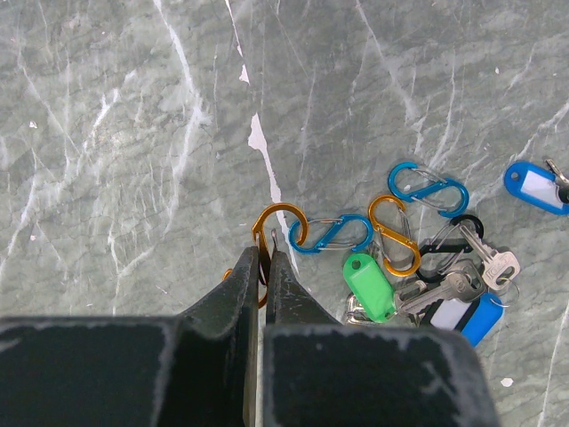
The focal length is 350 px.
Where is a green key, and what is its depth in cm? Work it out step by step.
Pixel: (368, 284)
Opposite edges: (351, 256), (389, 316)
Apparent size = √((389 − 351)² + (316 − 256)²) = 71 px
Physical size ≈ 4.5 cm
Depth = focal length × physical size / apparent size = 350 × 4.5 / 71 = 22.2 cm
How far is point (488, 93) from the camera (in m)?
0.208
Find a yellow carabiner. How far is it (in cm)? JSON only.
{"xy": [386, 231], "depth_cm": 21.3}
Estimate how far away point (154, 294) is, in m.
0.223
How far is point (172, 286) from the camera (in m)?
0.222
